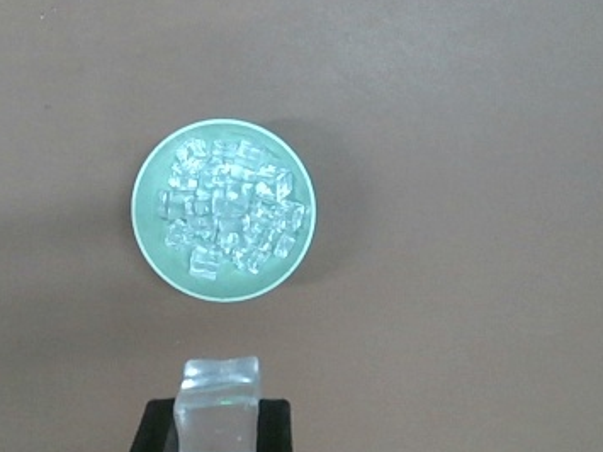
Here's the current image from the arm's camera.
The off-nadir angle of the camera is 10 deg.
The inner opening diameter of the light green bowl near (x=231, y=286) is 5.0 in.
